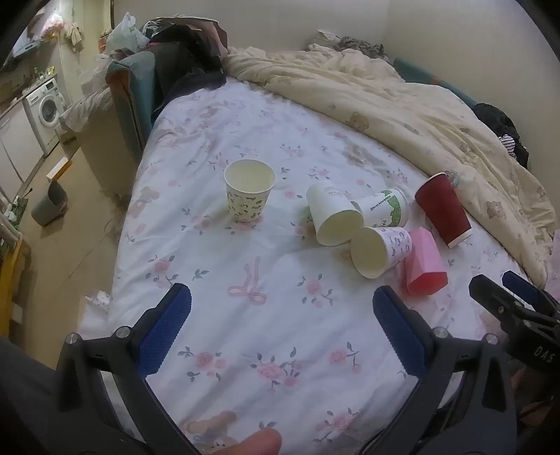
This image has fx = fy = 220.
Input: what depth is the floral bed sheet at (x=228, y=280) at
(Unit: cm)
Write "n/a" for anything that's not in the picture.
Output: 25.2 cm.
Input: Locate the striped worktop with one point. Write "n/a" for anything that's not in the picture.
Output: n/a
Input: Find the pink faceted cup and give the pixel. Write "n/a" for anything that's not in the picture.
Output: (x=424, y=263)
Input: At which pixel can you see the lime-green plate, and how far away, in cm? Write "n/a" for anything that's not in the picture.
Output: n/a
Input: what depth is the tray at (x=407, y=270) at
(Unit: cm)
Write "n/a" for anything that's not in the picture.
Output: n/a
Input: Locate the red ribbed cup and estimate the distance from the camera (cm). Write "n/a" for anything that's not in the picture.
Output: (x=443, y=209), 31.0 cm
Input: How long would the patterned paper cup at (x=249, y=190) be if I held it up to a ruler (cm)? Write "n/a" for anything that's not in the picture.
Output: 9.0 cm.
